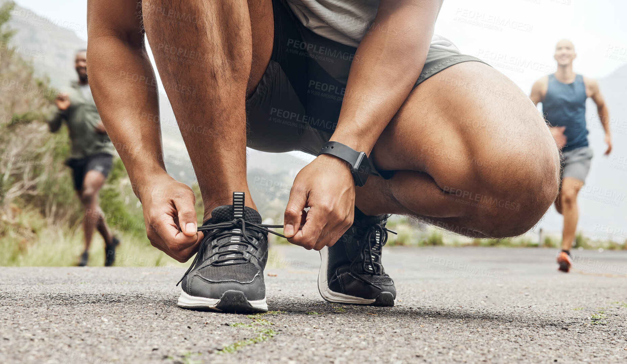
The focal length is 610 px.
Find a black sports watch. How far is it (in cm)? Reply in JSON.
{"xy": [351, 159], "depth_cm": 78.8}
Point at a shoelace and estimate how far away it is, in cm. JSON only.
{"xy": [224, 232], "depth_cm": 80.2}
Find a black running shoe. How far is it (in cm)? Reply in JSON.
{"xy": [229, 261], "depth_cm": 77.6}
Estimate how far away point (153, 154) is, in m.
0.860
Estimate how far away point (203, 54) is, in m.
0.789
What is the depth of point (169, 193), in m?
0.790
